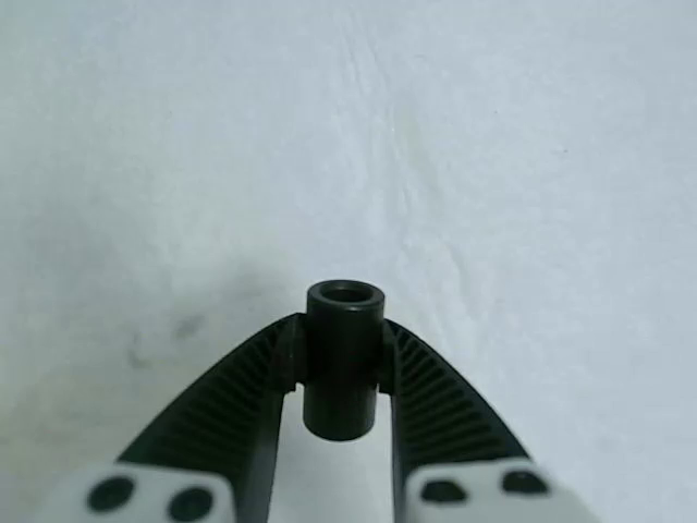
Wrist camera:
How long would the black sleeve be if I held it up to a ruler? Roughly is fine. -> Maybe 4 cm.
Does a 0.81 cm opening suffice to grasp the black sleeve across its width? Answer yes or no. -> no
In this picture, how far from the camera is the black sleeve? Roughly is fine. -> 13 cm or so.
